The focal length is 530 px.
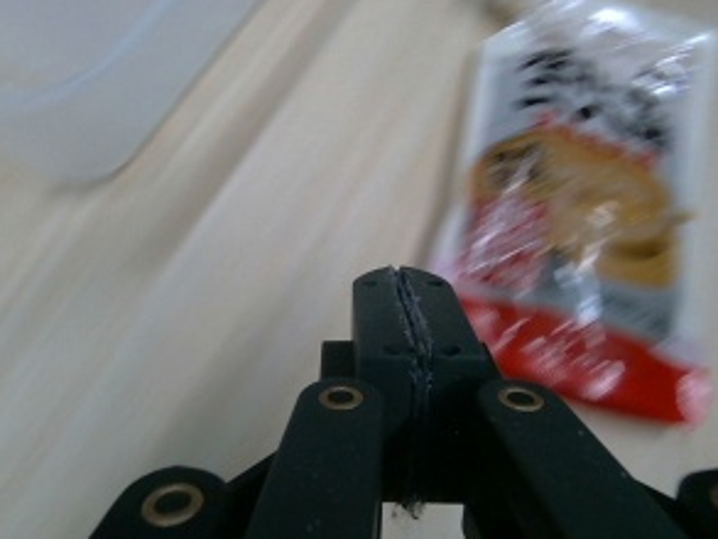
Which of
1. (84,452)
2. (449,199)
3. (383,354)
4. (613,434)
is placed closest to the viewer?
(383,354)

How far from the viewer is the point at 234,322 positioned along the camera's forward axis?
0.512ft

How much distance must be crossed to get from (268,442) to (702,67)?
0.23m

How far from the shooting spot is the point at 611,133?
18.5cm

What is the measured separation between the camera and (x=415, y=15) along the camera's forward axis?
214 mm

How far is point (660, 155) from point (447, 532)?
0.473ft

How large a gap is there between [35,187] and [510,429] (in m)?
0.16

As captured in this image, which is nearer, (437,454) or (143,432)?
(437,454)

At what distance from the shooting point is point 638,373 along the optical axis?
149 millimetres

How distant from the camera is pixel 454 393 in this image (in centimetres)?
7.4

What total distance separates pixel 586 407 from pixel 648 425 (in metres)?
0.02

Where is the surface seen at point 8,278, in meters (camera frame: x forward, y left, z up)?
(0.150, 0.101, -0.002)

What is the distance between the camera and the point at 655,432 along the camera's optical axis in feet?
0.54

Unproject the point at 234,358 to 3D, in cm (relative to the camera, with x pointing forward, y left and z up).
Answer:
(15.2, 3.6, -2.6)

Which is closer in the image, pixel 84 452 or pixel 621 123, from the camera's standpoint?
pixel 84 452

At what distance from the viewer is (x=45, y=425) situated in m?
0.14

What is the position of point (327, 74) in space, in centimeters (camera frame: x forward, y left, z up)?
(19.6, 1.2, 7.2)

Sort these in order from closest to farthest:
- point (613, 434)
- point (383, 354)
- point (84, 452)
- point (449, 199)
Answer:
point (383, 354)
point (84, 452)
point (613, 434)
point (449, 199)

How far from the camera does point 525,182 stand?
16.7cm

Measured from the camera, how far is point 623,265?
0.521 ft

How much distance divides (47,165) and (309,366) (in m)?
0.10

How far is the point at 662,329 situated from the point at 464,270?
0.06m

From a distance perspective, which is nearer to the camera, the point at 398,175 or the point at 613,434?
the point at 613,434
